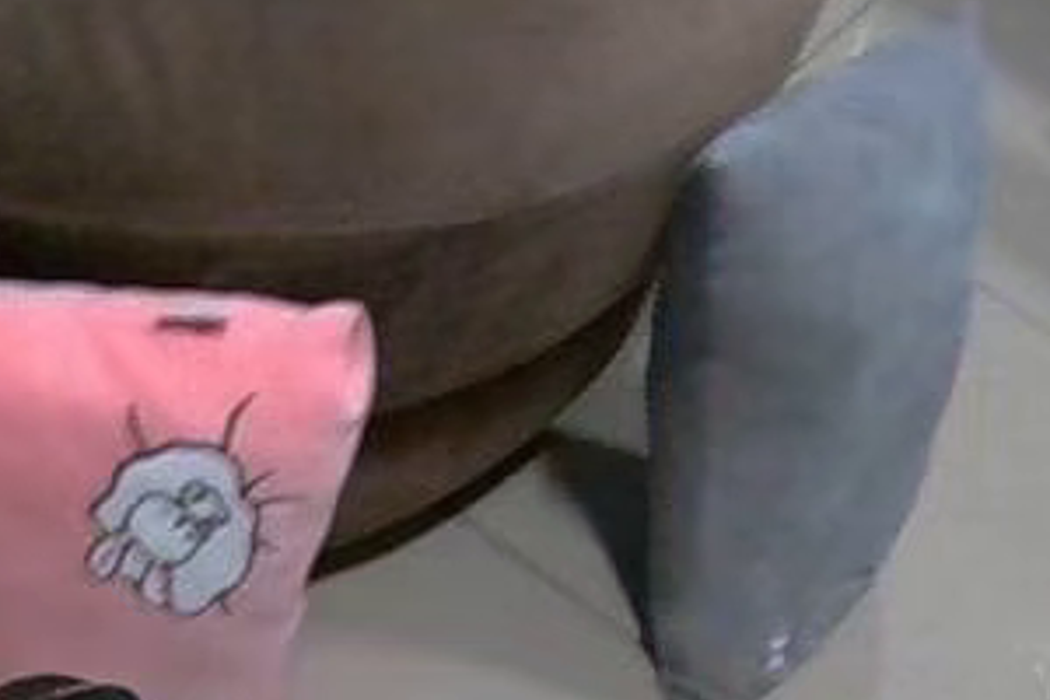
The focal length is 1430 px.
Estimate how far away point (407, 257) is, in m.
0.643
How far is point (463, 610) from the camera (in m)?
0.929
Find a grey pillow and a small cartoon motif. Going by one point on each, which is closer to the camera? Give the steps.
Grey pillow: at (803, 365), depth ~ 75.7 cm
Small cartoon motif: at (180, 519), depth ~ 56.9 cm
Comparison: 56.9 < 75.7
Closer: small cartoon motif
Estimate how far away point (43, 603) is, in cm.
57.5
